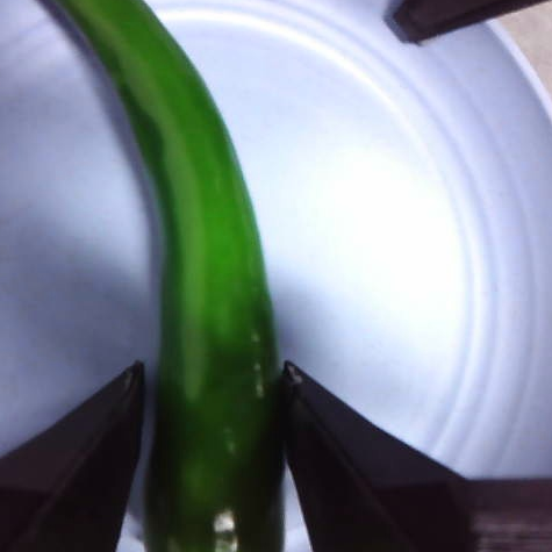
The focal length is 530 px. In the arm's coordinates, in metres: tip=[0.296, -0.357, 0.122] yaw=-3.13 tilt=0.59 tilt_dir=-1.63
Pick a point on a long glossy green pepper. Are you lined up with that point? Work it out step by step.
Long glossy green pepper: pixel (213, 494)
Spot straight below the gripper: (213, 380)
Error right in the picture ≈ 0.000 m
Error up in the picture ≈ -0.024 m
Picture right, in the arm's axes = (cos(yaw), sin(yaw)) = (cos(-3.13), sin(-3.13)) = (-1.000, -0.012)
Picture up, in the arm's axes = (-sin(yaw), cos(yaw)) = (0.012, -1.000)
Move = error right × picture right + error up × picture up = 0.000 × (-1.000, -0.012) + (-0.024) × (0.012, -1.000) = (0.000, 0.024) m
Target = tip + move = (0.296, -0.357) + (0.000, 0.024) = (0.296, -0.333) m
Distance to move = √(0.000² + 0.024²) = 0.024 m
Lined up (within 0.02 m)? 0.024 ≥ 0.02, so no
